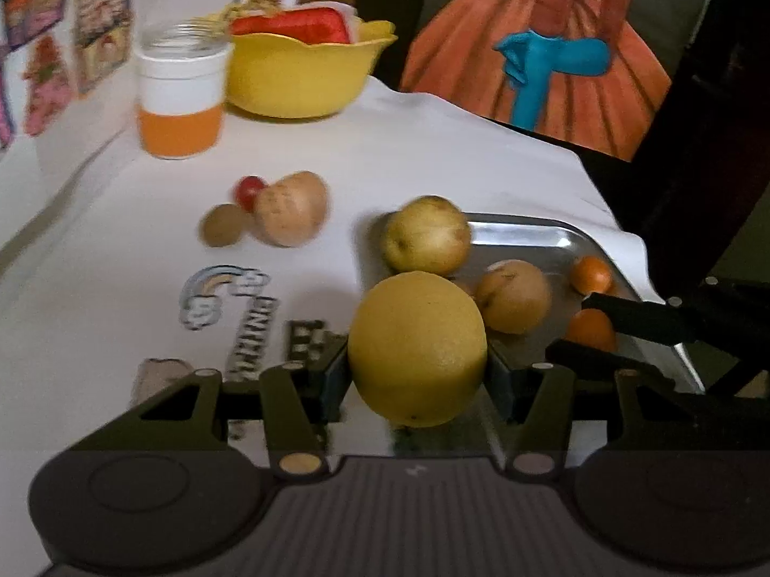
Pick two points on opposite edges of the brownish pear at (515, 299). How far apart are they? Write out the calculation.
Physical span ≈ 4.6 cm
Endpoints: (500, 261), (528, 331)
Span in the image = √((528 - 500)² + (331 - 261)²) = 75 px
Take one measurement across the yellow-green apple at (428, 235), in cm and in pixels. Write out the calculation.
Physical span ≈ 5.3 cm
Endpoints: (383, 231), (471, 239)
Span in the image = √((471 - 383)² + (239 - 231)²) = 88 px
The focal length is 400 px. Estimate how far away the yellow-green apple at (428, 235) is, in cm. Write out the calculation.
Depth = focal length × physical span / span in the image = 400 × 5.3 / 88 = 24.1 cm
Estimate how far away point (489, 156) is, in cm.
44.1
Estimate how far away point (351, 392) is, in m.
0.185
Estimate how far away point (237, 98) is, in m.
0.345
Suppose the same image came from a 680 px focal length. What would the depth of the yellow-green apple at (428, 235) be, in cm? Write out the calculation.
Depth = focal length × physical span / span in the image = 680 × 5.3 / 88 = 41.0 cm
